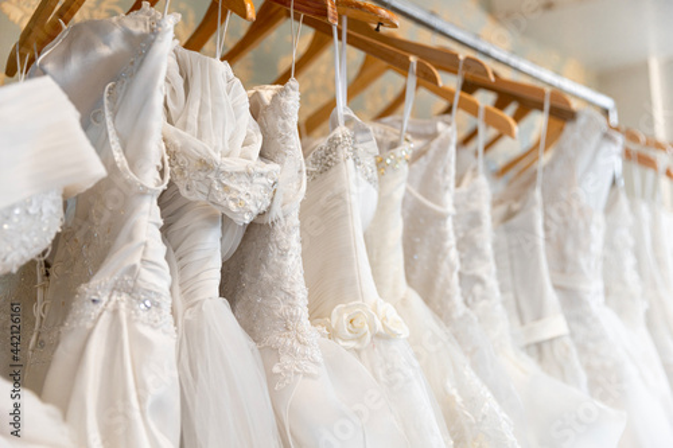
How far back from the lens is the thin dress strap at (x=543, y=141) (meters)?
2.42

